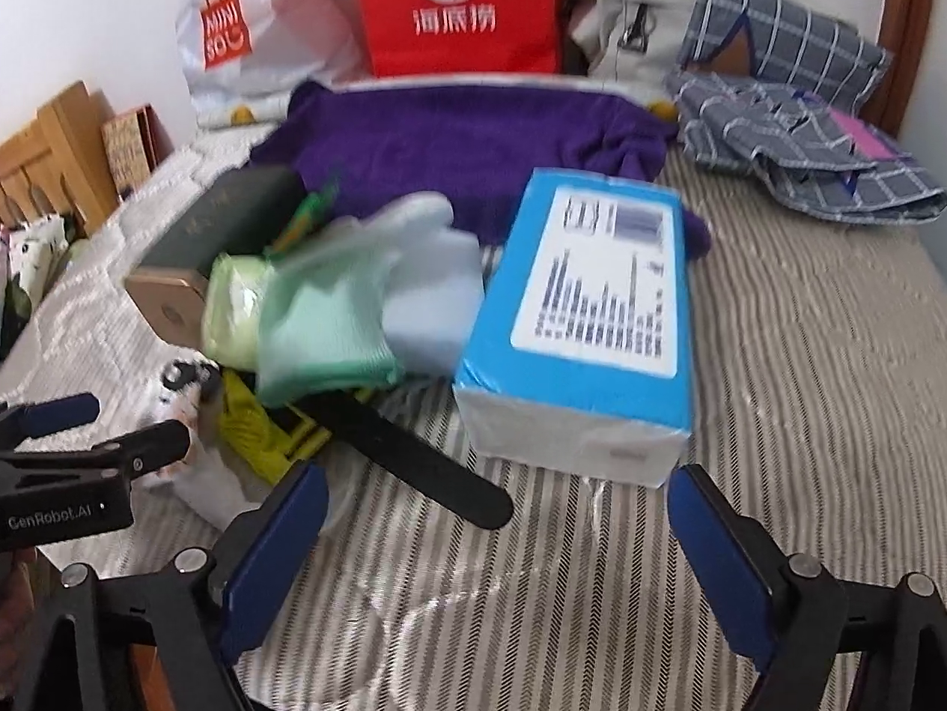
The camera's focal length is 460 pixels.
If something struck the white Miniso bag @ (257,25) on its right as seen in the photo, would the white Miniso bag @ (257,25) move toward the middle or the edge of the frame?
the edge
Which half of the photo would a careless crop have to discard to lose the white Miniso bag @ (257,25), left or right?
left
